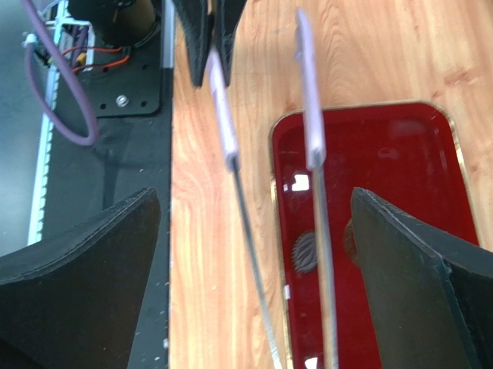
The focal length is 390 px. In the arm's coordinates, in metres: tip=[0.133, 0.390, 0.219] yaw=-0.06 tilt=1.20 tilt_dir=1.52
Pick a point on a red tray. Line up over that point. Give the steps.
Red tray: at (395, 157)
Going straight down, the gripper lands at: (261, 244)
Gap right in the image ≈ 0.124 m
Gap up in the image ≈ 0.077 m
Image right, in the arm's axes = (cos(yaw), sin(yaw)) = (cos(-0.06), sin(-0.06)) = (0.998, -0.060)
Image up, in the arm's axes = (-sin(yaw), cos(yaw)) = (0.060, 0.998)
Move = gap right × image right + gap up × image up = 0.124 × (0.998, -0.060) + 0.077 × (0.060, 0.998) = (0.128, 0.069) m
Target = tip + move = (0.133, 0.390) + (0.128, 0.069) = (0.261, 0.459) m
Distance to move = √(0.128² + 0.069²) = 0.145 m
Lined up before moving (within 0.02 m)? 0.145 ≥ 0.02, so no
